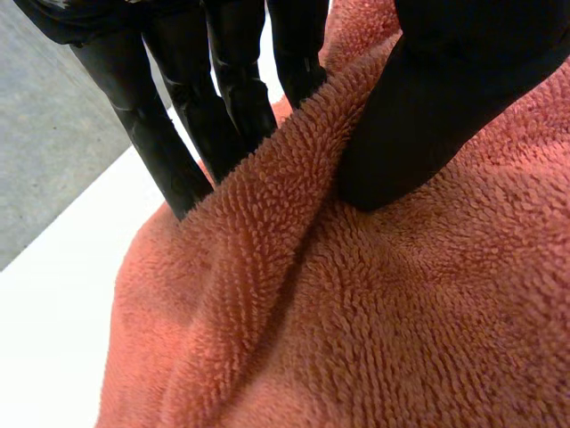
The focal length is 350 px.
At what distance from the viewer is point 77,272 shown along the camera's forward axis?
0.347 meters

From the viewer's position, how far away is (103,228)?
385mm

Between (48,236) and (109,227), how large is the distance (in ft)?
0.513

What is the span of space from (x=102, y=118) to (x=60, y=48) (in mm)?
104

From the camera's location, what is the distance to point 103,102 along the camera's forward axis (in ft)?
1.758

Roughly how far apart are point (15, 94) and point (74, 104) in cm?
6.8

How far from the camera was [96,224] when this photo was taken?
15.91 inches

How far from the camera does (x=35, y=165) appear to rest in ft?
1.604

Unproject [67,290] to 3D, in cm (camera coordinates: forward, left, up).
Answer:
(33.5, 21.1, -7.1)

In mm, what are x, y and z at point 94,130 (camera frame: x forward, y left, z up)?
(533, 293, 133)

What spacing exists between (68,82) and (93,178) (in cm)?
14.2

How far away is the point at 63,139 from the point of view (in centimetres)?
50.8

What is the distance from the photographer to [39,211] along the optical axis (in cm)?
49.9

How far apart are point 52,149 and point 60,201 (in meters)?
0.075

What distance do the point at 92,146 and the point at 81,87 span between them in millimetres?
86

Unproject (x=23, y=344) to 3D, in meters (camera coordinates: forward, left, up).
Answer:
(0.306, 0.232, -0.113)

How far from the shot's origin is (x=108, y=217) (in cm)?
40.1

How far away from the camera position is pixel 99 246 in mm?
362
